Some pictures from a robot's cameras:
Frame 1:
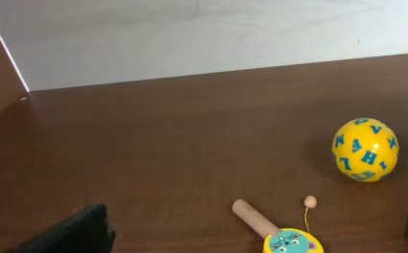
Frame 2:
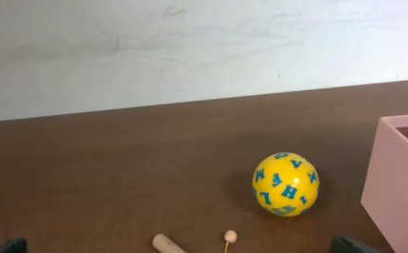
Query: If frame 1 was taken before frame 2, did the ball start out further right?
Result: yes
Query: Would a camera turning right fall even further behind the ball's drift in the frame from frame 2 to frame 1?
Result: no
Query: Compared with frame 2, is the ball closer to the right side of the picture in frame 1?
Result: yes
